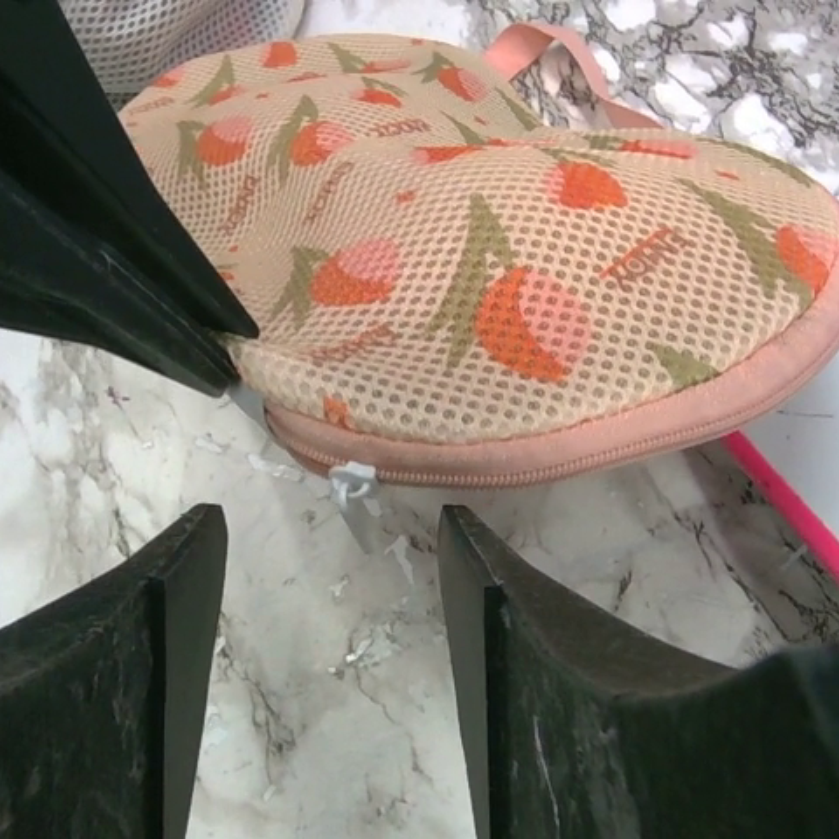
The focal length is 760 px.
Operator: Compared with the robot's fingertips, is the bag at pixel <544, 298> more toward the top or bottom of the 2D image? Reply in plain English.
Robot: The bag at pixel <544, 298> is closer to the top edge than the robot's fingertips.
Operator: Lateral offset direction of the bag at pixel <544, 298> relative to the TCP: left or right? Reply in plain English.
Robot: To grasp the bag at pixel <544, 298>, the jaws have to slide right.
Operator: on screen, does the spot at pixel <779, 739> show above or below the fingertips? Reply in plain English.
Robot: In the shot, the spot at pixel <779, 739> is below the fingertips.
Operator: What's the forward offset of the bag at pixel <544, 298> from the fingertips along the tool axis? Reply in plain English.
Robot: The bag at pixel <544, 298> lies ahead of the gripper tips, along the gripper axis, by 3.5 centimeters.
